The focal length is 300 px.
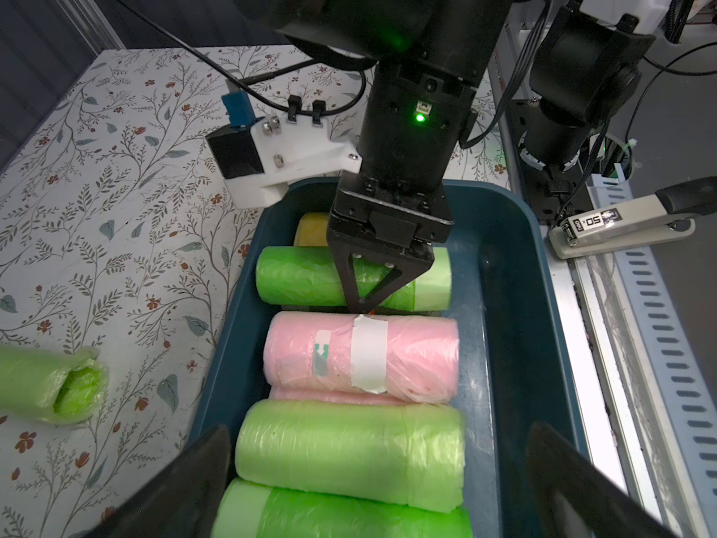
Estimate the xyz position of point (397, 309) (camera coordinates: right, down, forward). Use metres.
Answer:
(0.031, 0.030, 0.237)

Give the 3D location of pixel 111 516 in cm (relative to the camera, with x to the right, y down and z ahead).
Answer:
(-5.1, 4.8, 6.6)

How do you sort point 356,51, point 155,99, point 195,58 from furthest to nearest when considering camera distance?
point 195,58
point 155,99
point 356,51

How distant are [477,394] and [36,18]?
829 millimetres

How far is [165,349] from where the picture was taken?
0.310 metres

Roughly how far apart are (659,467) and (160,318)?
46.4 cm

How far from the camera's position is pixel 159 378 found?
298 millimetres

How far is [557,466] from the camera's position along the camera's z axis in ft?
0.248

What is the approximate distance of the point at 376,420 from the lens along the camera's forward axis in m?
0.184

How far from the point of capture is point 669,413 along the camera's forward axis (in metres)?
0.238

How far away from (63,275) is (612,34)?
1.929 feet

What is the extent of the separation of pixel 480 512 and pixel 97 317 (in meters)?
0.402

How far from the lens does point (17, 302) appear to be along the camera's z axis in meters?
0.353

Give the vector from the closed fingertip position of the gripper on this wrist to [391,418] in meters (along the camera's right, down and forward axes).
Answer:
(0.015, 0.035, 0.088)

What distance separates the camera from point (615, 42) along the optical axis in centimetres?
23.2

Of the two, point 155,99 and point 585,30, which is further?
point 155,99

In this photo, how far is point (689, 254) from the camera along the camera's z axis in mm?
296

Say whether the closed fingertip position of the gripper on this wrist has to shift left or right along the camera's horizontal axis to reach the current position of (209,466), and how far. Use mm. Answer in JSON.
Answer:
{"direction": "left", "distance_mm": 47}

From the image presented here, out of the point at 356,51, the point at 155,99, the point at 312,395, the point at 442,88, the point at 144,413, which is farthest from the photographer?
the point at 155,99

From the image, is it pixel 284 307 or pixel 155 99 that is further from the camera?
pixel 155 99

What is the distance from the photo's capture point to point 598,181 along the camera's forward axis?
35.0 cm

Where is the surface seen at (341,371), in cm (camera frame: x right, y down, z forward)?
(-1.0, 6.3, 19.8)

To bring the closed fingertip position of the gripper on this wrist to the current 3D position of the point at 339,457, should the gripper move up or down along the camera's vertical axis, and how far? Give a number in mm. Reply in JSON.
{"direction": "down", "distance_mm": 51}

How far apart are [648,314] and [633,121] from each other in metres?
0.271

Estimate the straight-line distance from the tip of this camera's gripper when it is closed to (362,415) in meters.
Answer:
0.100

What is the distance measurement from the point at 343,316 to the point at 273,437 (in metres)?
0.081

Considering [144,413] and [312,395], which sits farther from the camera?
[144,413]
